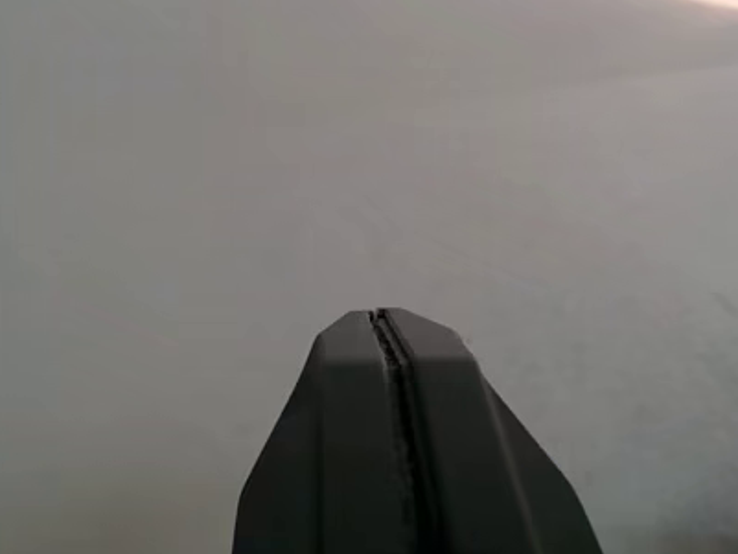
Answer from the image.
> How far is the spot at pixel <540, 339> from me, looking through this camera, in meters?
0.252 meters.
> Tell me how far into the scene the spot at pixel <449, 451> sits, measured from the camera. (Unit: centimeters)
6.6 centimeters.
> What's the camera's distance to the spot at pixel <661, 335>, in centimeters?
27.1 centimeters.
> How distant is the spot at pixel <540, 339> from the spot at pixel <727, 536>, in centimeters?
7.8 centimeters.
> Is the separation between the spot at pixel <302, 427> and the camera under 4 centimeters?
No.
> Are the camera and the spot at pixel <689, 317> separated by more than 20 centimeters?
Yes.
